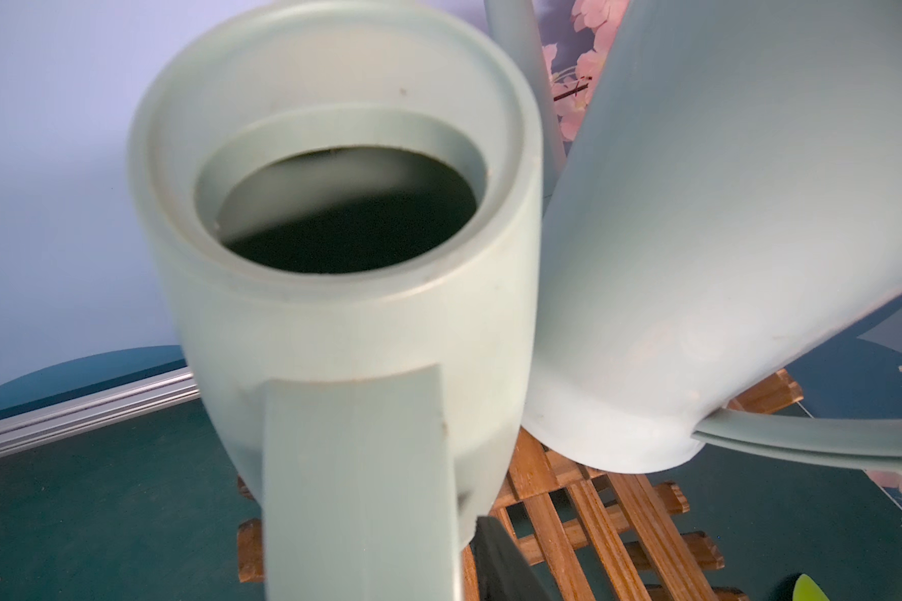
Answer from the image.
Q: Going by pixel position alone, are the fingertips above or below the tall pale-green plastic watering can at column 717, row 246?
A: below
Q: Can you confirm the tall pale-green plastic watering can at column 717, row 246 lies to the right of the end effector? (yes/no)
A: yes
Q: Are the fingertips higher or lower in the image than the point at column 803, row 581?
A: higher
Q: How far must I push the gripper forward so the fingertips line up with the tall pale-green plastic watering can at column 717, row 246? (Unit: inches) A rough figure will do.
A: 1 inch
